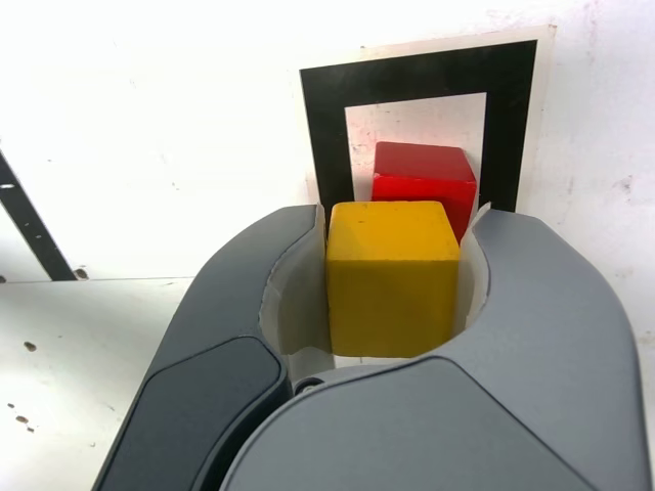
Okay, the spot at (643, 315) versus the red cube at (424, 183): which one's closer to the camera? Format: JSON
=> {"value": "red cube at (424, 183)"}
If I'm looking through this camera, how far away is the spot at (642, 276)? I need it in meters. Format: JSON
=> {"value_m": 0.210}
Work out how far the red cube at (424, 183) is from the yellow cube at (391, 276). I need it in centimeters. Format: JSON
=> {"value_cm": 5.3}
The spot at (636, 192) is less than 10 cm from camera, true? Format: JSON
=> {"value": false}
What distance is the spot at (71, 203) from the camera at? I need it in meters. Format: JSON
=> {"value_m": 0.228}
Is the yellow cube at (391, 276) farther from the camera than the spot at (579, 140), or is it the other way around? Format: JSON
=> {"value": "spot at (579, 140)"}
